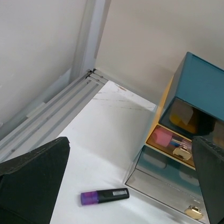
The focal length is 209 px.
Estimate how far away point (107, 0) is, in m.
0.634
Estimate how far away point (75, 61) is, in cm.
80.6
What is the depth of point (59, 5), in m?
0.514
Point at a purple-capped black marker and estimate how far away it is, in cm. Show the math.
Pixel: (104, 196)
Edge pixels: (80, 199), (128, 193)
Apparent size = √((128 − 80)² + (199 − 193)²) = 48 px
Physical size ≈ 10.5 cm
Distance from the camera = focal length × physical size / apparent size = 209 × 10.5 / 48 = 45.7 cm
